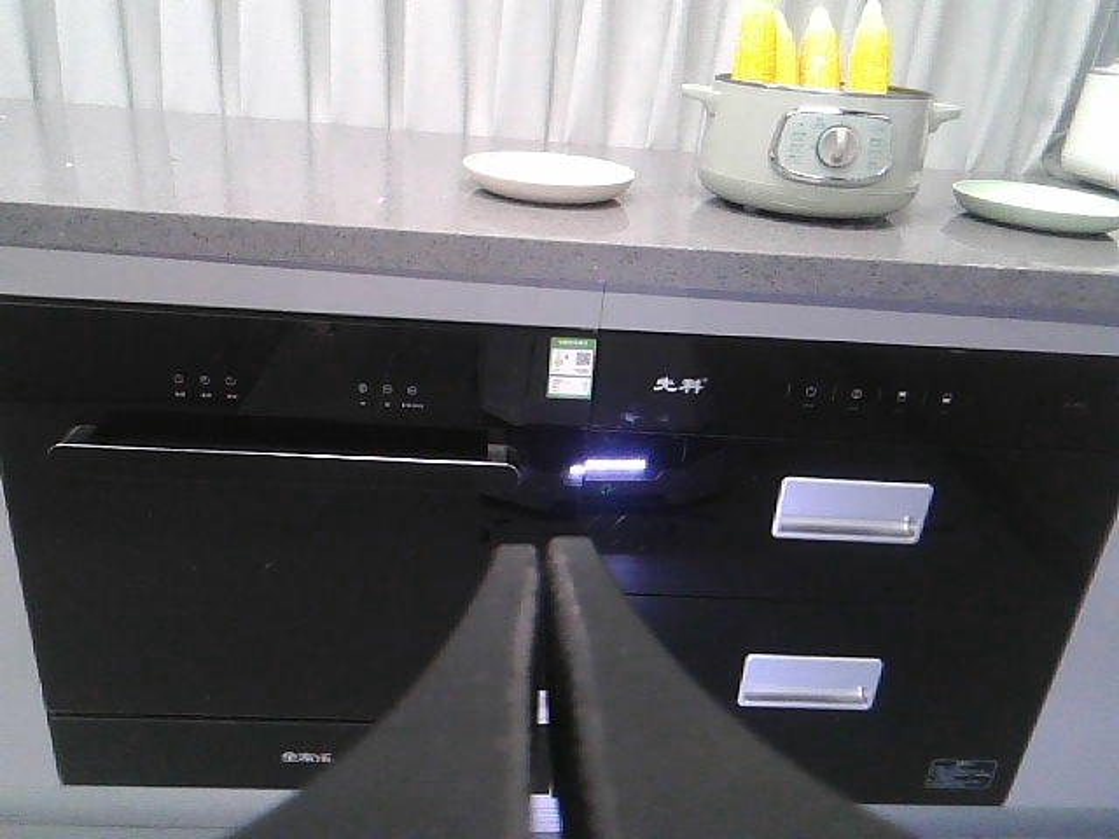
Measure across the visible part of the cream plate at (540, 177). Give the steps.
True size ≈ 17.4 cm
Opposite edges: (472, 174), (631, 181)
Size in the image = √((631 - 472)² + (181 - 174)²) = 159 px
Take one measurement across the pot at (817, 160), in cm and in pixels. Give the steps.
True size ≈ 12.5 cm
Opposite edges: (813, 215), (823, 89)
Size in the image = √((823 - 813)² + (215 - 89)²) = 126 px
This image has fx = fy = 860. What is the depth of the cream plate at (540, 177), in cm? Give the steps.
Distance = focal length × true size / size in the image = 860 × 17.4 / 159 = 94.1 cm
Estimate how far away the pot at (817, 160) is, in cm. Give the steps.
Distance = focal length × true size / size in the image = 860 × 12.5 / 126 = 85.3 cm
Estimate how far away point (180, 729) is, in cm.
101.8
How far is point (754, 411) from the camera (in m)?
0.885
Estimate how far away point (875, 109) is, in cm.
87.2
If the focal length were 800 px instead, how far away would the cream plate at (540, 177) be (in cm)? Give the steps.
Distance = focal length × true size / size in the image = 800 × 17.4 / 159 = 87.5 cm
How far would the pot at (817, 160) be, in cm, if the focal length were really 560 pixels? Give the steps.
Distance = focal length × true size / size in the image = 560 × 12.5 / 126 = 55.6 cm
